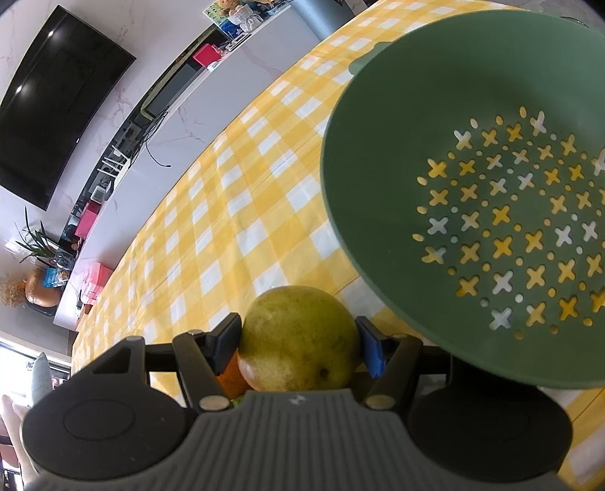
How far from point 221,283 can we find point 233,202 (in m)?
0.103

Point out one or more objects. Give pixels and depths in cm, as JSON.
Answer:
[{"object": "colander", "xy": [377, 188], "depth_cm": 14.8}]

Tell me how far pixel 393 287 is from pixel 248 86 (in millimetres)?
1647

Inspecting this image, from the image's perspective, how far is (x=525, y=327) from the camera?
0.372 feet

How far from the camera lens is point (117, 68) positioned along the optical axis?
1117mm

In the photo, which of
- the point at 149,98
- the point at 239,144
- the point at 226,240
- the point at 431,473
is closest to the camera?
the point at 431,473

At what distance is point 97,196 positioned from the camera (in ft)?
5.457

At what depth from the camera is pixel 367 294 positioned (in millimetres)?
185

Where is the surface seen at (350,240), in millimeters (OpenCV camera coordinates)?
(21, -6, 109)

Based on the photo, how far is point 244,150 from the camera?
369 millimetres

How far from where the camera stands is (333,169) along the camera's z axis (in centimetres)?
12.8

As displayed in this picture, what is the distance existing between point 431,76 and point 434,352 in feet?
0.561

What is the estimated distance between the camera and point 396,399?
6.2cm

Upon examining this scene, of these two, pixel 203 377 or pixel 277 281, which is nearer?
pixel 203 377

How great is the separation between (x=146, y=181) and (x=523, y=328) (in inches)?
72.19

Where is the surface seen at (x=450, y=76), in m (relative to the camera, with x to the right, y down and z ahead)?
(0.105, -0.124, 0.146)

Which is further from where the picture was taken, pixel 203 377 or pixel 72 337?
pixel 72 337

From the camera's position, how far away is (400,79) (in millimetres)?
145
